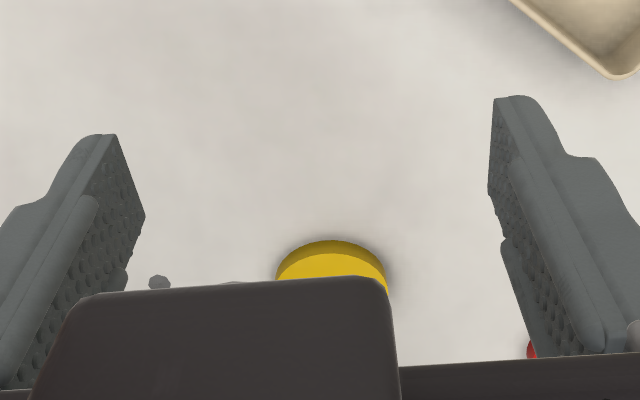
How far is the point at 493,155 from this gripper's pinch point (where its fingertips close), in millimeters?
48

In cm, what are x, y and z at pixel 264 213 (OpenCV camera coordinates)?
(-3.2, 0.8, 34.1)

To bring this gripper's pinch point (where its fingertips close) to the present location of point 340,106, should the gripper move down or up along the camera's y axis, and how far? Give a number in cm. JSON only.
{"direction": "up", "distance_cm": 3.7}

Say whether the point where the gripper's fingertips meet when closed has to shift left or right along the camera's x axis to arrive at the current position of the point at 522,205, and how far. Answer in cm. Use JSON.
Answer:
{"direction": "right", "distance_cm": 4.3}

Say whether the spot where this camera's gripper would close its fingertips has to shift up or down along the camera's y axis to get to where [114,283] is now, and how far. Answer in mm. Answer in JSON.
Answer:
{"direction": "down", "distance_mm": 30}

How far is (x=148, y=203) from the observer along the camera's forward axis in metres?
0.337

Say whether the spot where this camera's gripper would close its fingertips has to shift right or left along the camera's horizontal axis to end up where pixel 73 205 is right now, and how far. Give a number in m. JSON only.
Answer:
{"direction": "left", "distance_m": 0.050}

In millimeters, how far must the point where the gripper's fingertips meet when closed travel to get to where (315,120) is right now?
151

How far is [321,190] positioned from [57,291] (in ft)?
0.726

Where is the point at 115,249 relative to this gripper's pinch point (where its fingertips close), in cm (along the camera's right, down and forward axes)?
(-4.7, 2.3, -1.1)

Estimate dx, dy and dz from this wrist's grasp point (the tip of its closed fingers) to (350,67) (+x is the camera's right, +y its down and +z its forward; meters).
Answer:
(0.018, -0.054, 0.131)

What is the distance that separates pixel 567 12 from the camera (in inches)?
10.56

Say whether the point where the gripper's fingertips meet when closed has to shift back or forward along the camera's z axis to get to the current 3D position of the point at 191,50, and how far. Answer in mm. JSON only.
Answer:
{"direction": "forward", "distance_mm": 126}

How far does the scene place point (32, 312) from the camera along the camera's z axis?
10.5 cm

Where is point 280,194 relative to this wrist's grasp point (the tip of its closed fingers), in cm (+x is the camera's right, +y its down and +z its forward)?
(-1.9, 0.7, 17.5)

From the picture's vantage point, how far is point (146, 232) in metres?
0.350

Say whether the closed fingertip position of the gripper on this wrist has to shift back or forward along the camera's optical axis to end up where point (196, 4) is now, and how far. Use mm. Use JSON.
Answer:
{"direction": "forward", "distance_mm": 113}

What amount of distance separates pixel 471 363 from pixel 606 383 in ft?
0.050

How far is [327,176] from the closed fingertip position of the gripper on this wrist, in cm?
16.8

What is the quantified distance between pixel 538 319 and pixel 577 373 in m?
0.050
